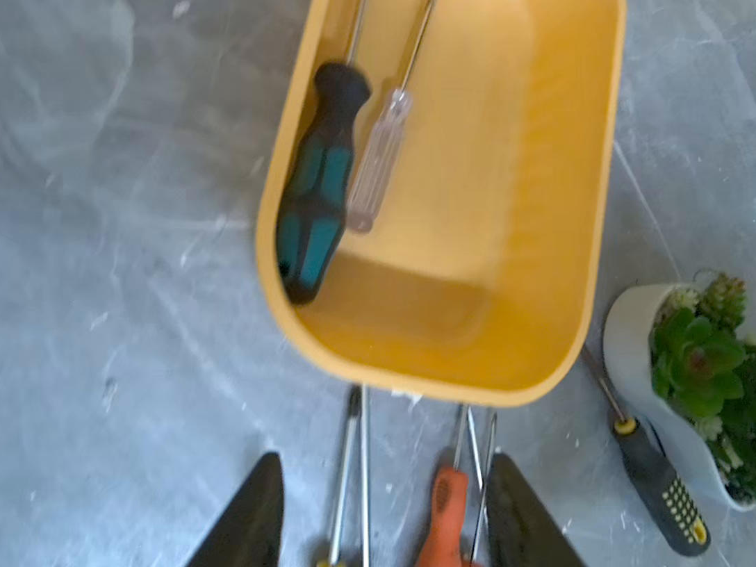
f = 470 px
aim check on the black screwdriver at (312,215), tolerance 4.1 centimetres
yes

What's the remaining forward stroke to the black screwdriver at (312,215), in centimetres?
around 12.1 centimetres

